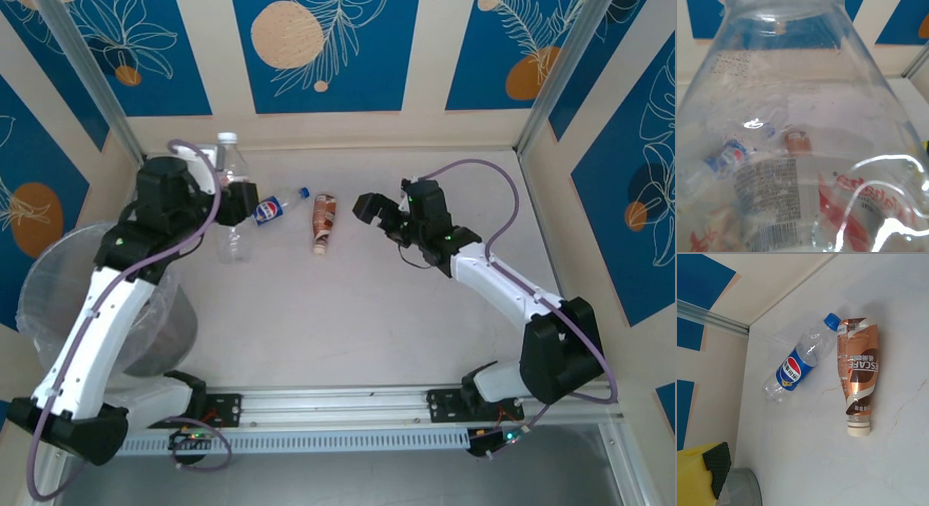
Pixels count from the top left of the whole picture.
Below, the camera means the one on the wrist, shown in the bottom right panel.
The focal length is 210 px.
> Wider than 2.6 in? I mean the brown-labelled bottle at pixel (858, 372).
no
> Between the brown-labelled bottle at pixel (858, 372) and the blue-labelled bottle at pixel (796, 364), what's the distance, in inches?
5.9
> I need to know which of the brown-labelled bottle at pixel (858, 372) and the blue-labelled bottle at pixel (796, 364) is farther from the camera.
blue-labelled bottle
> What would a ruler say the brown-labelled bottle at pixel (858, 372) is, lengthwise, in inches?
6.4
